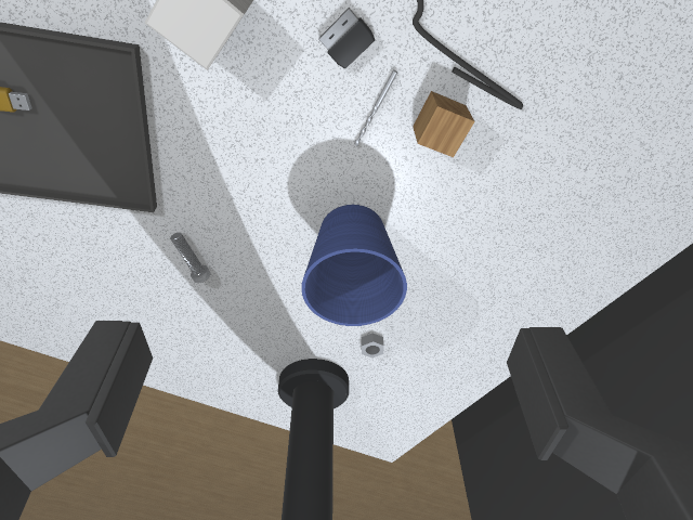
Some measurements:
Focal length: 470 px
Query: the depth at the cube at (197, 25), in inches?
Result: 11.6 in
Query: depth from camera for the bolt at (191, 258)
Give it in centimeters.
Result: 45.6 cm
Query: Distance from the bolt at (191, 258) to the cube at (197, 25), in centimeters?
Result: 22.5 cm
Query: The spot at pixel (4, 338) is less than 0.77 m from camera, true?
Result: yes
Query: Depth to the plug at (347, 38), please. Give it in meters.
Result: 0.333 m
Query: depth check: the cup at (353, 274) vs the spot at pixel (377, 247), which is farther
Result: the cup at (353, 274)
